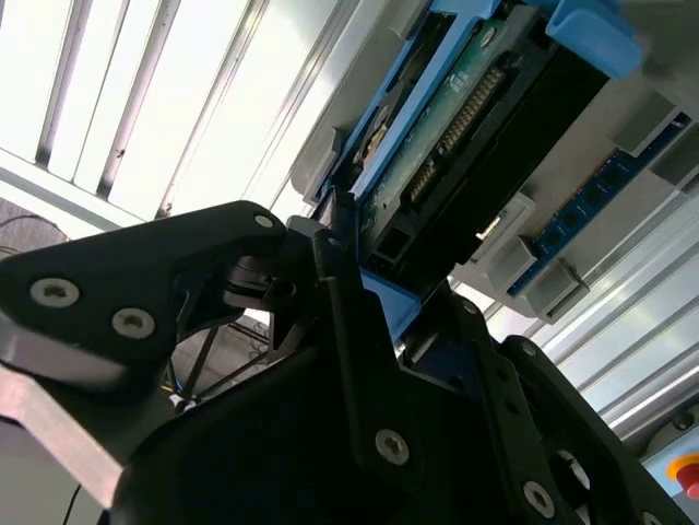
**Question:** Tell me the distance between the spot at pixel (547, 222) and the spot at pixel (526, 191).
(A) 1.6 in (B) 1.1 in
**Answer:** B

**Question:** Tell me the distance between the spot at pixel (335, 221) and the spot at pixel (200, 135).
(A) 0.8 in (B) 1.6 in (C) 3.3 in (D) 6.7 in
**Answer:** D

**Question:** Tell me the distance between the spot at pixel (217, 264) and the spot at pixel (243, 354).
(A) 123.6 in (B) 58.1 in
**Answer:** B

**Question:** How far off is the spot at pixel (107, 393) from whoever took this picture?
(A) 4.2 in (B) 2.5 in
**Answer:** B

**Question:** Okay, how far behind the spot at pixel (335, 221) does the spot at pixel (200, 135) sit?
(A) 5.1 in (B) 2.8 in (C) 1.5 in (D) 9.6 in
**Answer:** A

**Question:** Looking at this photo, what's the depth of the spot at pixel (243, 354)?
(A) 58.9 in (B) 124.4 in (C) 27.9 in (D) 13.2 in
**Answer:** A

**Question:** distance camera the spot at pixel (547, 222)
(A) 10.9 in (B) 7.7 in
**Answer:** A

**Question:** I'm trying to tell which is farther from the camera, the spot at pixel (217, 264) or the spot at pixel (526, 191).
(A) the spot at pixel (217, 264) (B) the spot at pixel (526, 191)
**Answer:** B

